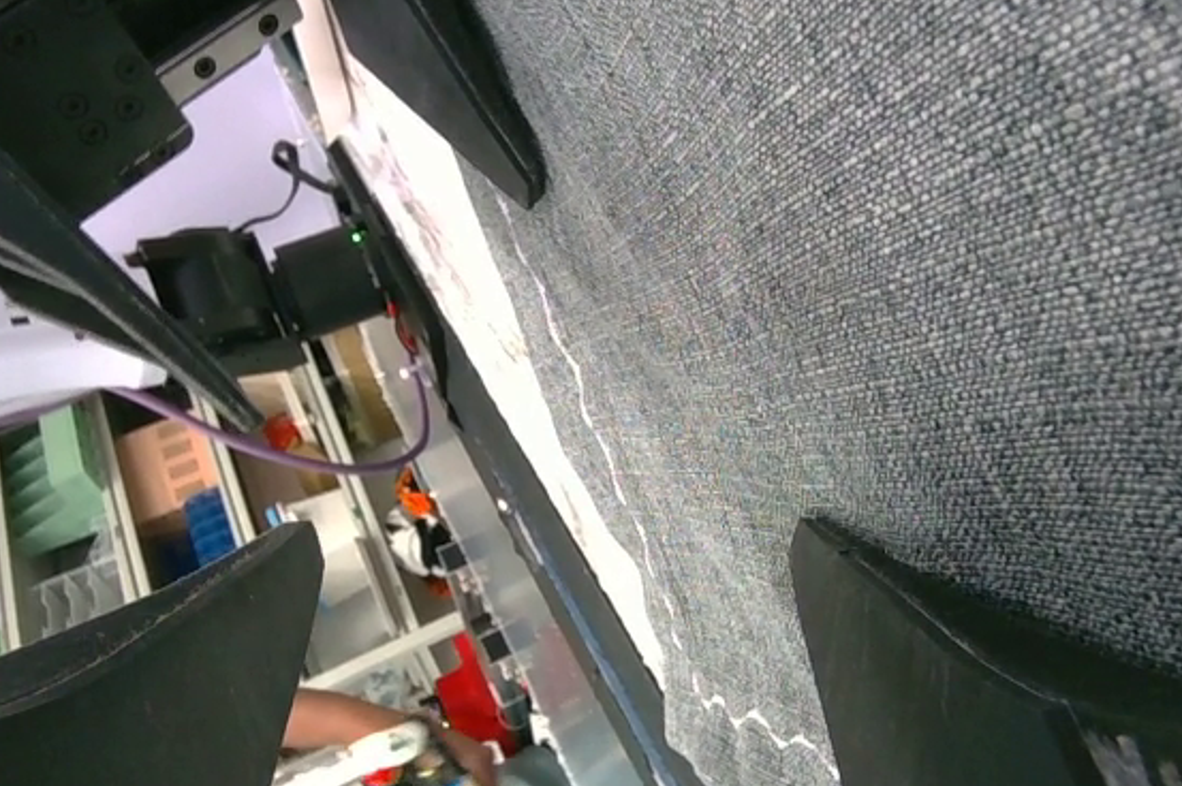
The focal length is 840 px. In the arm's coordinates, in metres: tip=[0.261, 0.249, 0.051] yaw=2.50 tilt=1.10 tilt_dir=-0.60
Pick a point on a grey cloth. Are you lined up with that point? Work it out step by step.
Grey cloth: at (894, 242)
Going straight down, the gripper lands at: (733, 459)
Gap right in the picture ≈ 0.018 m
Gap up in the picture ≈ 0.066 m
Picture right, in the arm's axes = (cos(yaw), sin(yaw)) = (cos(2.50), sin(2.50)) = (-0.801, 0.598)
Picture up, in the arm's axes = (-sin(yaw), cos(yaw)) = (-0.598, -0.801)
Move = gap right * picture right + gap up * picture up = 0.018 * (-0.801, 0.598) + 0.066 * (-0.598, -0.801) = (-0.054, -0.042) m
New position = tip + move = (0.261, 0.249) + (-0.054, -0.042) = (0.207, 0.207) m
Distance to move = sqrt((-0.054)^2 + (-0.042)^2) = 0.068 m
Lined up (within 0.02 m)? 0.068 >= 0.02, so no
